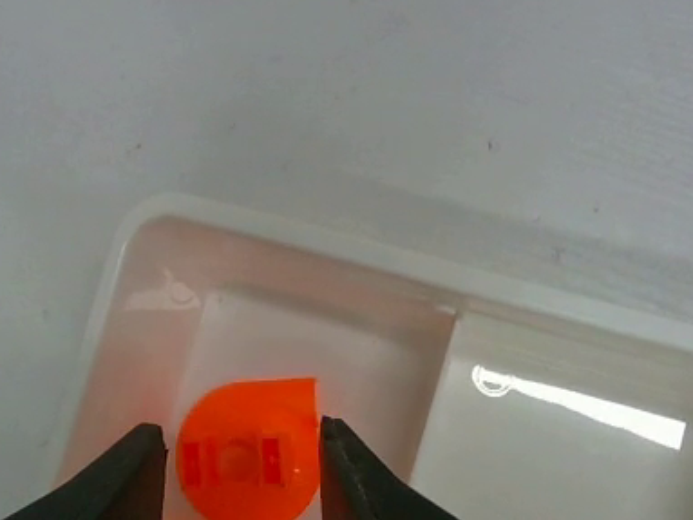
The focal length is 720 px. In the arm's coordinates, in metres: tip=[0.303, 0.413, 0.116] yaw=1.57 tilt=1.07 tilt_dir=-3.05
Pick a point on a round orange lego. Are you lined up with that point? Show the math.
Round orange lego: pixel (248, 439)
Going straight down, the gripper lands at: (290, 448)
Offset right in the picture: about -0.013 m
Offset up in the picture: about 0.003 m
Picture right, in the arm's axes = (cos(yaw), sin(yaw)) = (cos(1.57), sin(1.57)) = (0.001, 1.000)
Picture up, in the arm's axes = (-sin(yaw), cos(yaw)) = (-1.000, 0.001)
Move = offset right * picture right + offset up * picture up = -0.013 * (0.001, 1.000) + 0.003 * (-1.000, 0.001) = (-0.003, -0.013) m
New position = tip + move = (0.303, 0.413) + (-0.003, -0.013) = (0.300, 0.400) m
Distance to move = sqrt((-0.003)^2 + (-0.013)^2) = 0.013 m
Lined up (within 0.02 m)? 0.013 < 0.02, so yes
